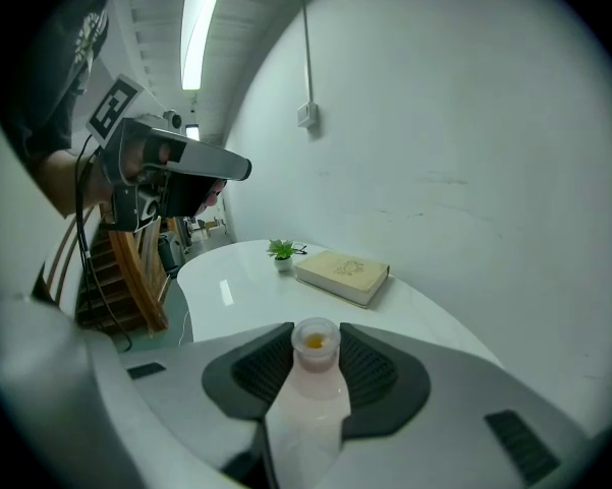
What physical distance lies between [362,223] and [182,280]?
0.70m

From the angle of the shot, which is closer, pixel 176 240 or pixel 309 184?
pixel 309 184

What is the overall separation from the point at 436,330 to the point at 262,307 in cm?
38.0

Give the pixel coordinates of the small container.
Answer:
(317, 346)

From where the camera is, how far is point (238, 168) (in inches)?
5.16

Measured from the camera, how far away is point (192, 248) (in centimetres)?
369.4

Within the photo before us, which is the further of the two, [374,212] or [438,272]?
[374,212]

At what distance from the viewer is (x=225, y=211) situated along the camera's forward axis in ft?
12.39

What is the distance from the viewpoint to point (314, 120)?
21.21 inches

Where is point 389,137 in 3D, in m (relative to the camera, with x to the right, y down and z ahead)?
(0.228, -0.298, 0.341)

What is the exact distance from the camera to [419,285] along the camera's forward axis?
1.205ft

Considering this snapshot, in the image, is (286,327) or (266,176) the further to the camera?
(266,176)

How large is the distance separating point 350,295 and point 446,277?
0.848ft

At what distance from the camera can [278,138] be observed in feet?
2.79

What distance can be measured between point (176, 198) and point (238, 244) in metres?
0.78

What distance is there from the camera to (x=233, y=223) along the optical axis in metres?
3.29

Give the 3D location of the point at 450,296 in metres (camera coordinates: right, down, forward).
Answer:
(0.373, 0.136, 0.293)

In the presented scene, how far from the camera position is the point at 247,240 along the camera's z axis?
228.0 centimetres
